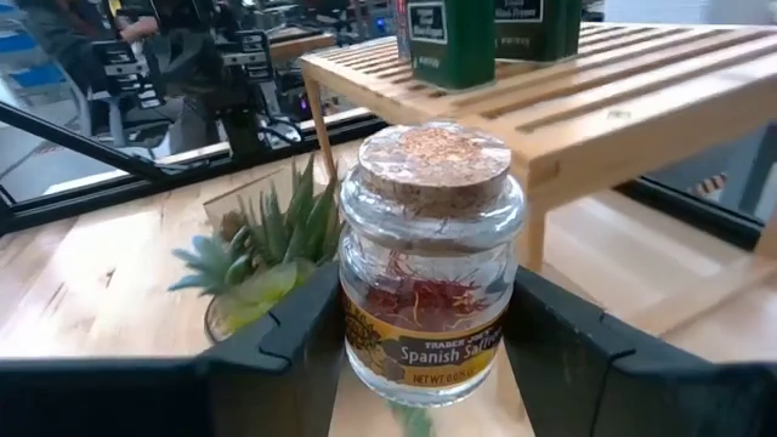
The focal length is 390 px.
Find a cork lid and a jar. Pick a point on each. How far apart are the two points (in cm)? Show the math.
Cork lid: at (435, 164), depth ≈ 7.4 cm
Jar: at (430, 189), depth ≈ 6.8 cm
Gap across the image ≈ 0.5 cm
Depth gap = 7.4 − 6.8 = 0.6 cm
Distance = √(gap across the image² + depth gap²) = √(0.5² + 0.6²) = 0.8 cm
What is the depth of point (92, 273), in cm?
44.1
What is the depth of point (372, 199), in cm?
7.4
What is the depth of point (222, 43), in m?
0.429
